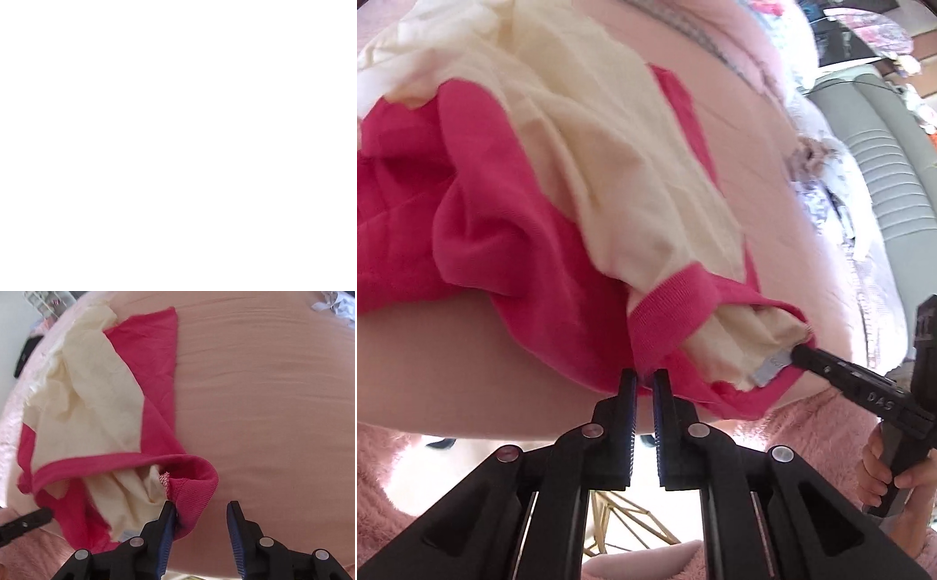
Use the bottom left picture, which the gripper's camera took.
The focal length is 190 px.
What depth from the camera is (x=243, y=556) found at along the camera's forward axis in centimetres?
6.5

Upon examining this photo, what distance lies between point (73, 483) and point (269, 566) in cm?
21.2

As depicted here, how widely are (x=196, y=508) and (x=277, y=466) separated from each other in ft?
0.279

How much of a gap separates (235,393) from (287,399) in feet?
0.186

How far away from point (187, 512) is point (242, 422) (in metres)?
0.105

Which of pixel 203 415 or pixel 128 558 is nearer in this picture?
pixel 128 558

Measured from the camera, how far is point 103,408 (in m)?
0.221

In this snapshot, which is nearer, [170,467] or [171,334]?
[170,467]

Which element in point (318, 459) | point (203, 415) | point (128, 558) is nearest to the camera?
point (128, 558)

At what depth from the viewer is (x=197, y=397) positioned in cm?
20.8

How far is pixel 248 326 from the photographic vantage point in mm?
232

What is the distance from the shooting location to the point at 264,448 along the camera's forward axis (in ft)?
0.519

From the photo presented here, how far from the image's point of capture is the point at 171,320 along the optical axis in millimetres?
273

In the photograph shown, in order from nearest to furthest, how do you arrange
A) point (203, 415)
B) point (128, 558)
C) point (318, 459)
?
point (128, 558) → point (318, 459) → point (203, 415)

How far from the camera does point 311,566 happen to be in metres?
0.051

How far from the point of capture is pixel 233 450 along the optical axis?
6.58 inches

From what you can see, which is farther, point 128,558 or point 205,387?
point 205,387

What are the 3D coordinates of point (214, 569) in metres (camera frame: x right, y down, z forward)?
(0.028, 0.113, 0.130)

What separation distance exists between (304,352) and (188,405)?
166mm

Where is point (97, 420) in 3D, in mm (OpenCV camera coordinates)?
(-100, -20, 221)

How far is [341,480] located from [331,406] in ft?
0.256

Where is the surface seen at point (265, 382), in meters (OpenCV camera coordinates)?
(0.094, -0.061, 0.186)

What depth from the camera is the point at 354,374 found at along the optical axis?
146 millimetres
